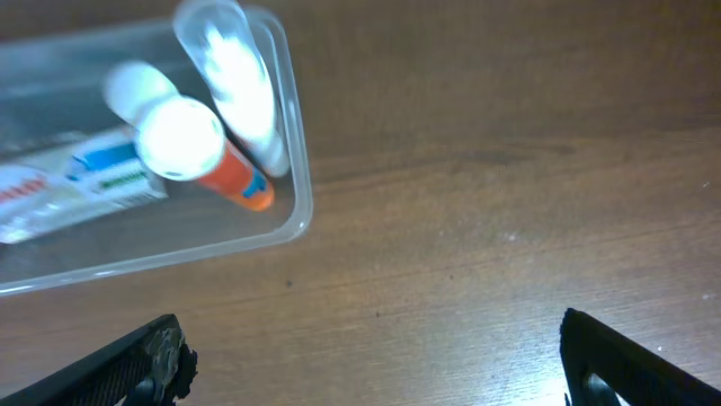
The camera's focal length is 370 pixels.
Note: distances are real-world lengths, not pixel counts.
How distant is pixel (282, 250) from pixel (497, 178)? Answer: Around 181 mm.
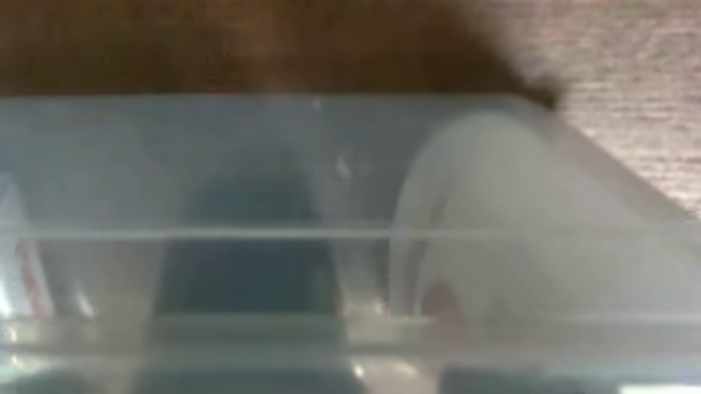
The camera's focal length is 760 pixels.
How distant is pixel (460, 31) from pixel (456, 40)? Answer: Around 2 mm.
